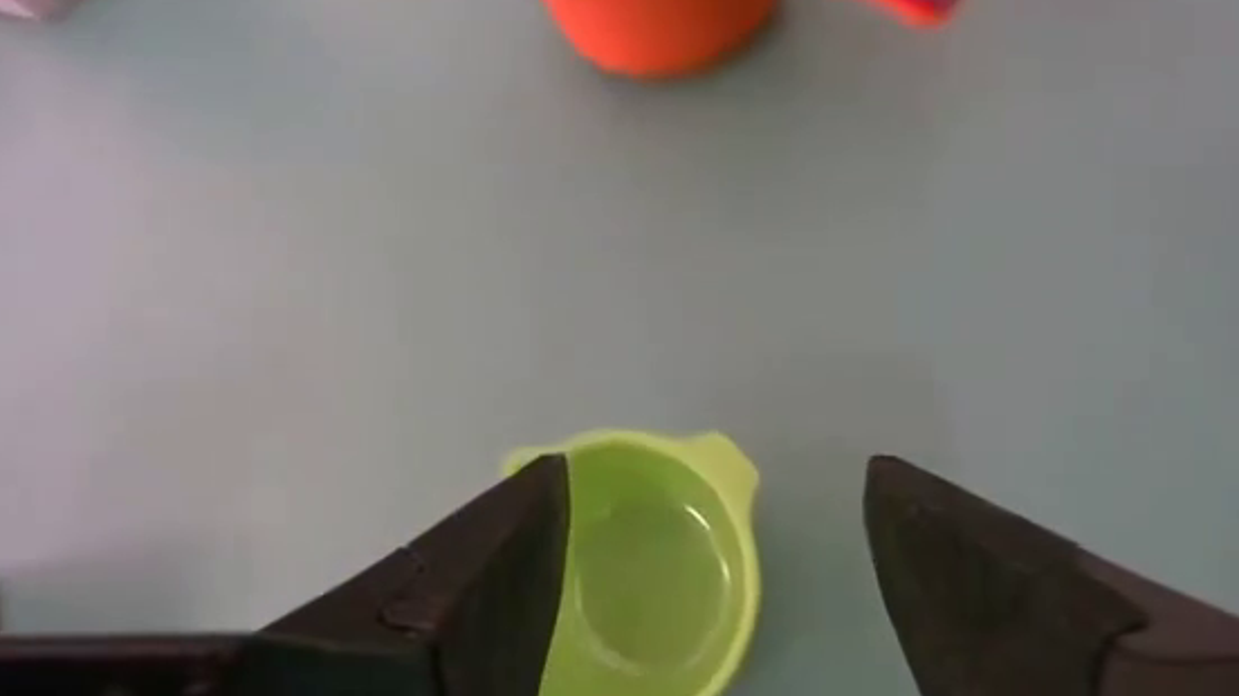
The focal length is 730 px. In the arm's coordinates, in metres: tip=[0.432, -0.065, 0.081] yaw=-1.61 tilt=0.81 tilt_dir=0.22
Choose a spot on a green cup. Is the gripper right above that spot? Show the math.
Green cup: at (652, 582)
Spot straight below the gripper: (779, 567)
Error right in the picture ≈ -0.031 m
Error up in the picture ≈ -0.004 m
Picture right, in the arm's axes = (cos(yaw), sin(yaw)) = (cos(-1.61), sin(-1.61)) = (-0.039, -0.999)
Picture up, in the arm's axes = (-sin(yaw), cos(yaw)) = (0.999, -0.039)
Move = error right × picture right + error up × picture up = -0.031 × (-0.039, -0.999) + (-0.004) × (0.999, -0.039) = (-0.003, 0.031) m
Goal = tip + move = (0.432, -0.065) + (-0.003, 0.031) = (0.429, -0.034) m
Length of the move = √((-0.003)² + 0.031²) = 0.031 m
Lined up (within 0.02 m)? 0.031 ≥ 0.02, so no
